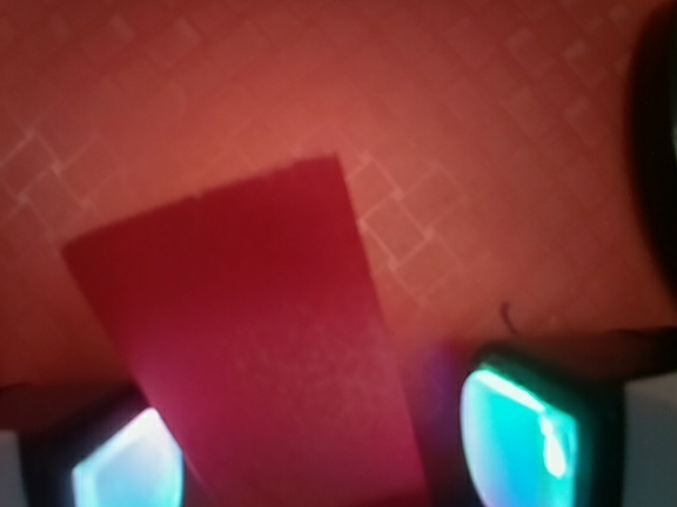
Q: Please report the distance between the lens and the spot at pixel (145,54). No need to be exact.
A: 6 centimeters.
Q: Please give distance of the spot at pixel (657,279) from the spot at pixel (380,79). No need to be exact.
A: 6 centimeters.
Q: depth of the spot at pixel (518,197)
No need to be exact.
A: 7 centimeters.
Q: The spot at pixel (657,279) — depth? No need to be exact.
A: 7 centimeters.
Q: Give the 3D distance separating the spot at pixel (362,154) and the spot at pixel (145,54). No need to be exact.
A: 4 centimeters.
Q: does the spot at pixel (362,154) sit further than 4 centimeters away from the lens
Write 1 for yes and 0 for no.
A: 1
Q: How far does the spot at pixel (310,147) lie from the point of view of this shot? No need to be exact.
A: 7 centimeters.
